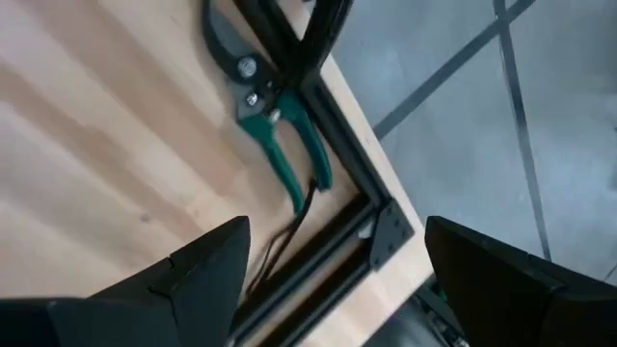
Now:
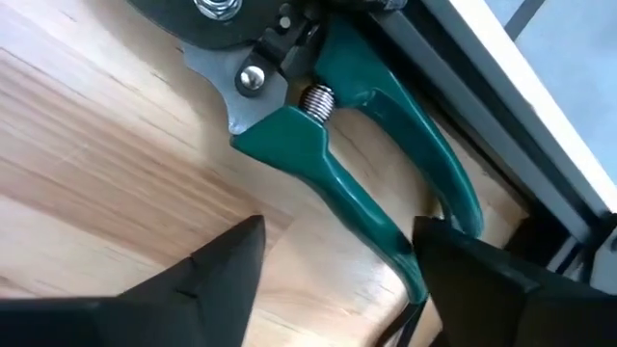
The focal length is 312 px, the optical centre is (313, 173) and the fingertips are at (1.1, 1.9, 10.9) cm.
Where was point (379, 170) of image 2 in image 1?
[293, 151]
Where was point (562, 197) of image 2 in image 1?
[371, 186]
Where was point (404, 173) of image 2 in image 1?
[303, 156]
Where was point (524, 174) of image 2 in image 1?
[353, 169]
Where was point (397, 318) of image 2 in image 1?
[291, 225]
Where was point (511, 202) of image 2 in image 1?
[352, 184]
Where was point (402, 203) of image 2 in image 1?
[301, 170]
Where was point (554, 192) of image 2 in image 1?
[368, 183]
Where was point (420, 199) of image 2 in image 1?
[310, 169]
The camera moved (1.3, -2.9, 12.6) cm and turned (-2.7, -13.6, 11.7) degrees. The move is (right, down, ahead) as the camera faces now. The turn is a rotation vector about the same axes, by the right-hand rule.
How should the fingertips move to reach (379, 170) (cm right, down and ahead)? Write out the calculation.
Same point in image 1: (293, 151)
Lens distortion: small
With the camera's turn undone = (293, 151) rotated by (2.7, 13.6, -11.7) degrees = (362, 133)
Disparity in y = 133 - 170 = -37 px
Pixels from centre = 133 - 173 = -40 px
Depth = (focal length * move down - pixels from centre * move ahead) / disparity = (312 * (-2.9) - (-40) * 12.6) / (-37) = (-904.8 - (-504)) / (-37) = -400.8 / (-37) = 10.8 cm
Right of the camera = (x - centre x) * depth / focal length = (379 - 313) * 10.8 / 312 = 2.3 cm
Down from the camera = (y - centre y) * depth / focal length = (170 - 173) * 10.8 / 312 = -0.1 cm
From the fingertips = (right, down, depth) - fingertips = (2.3, -0.1, 10.8) - (1.1, 1.9, 10.9) = (1.2, -2.0, -0.1) cm
Is that point where the fingertips would close? no
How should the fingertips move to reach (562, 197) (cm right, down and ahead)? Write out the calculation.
Same point in image 1: (371, 186)
Lens distortion: small
With the camera's turn undone = (371, 186) rotated by (2.7, 13.6, -11.7) degrees = (452, 151)
Disparity in x = 452 - 562 = -110 px
Pixels from centre = 452 - 313 = 139 px
Depth = (focal length * move right - pixels from centre * move ahead) / disparity = (312 * 1.3 - 139 * 12.6) / (-110) = (405.6 - 1751.4) / (-110) = -1345.8 / (-110) = 12.2 cm
Right of the camera = (x - centre x) * depth / focal length = (562 - 313) * 12.2 / 312 = 9.7 cm
Down from the camera = (y - centre y) * depth / focal length = (197 - 173) * 12.2 / 312 = 0.9 cm
From the fingertips = (right, down, depth) - fingertips = (9.7, 0.9, 12.2) - (1.1, 1.9, 10.9) = (8.6, -1.0, 1.3) cm
Is that point where the fingertips would close? no
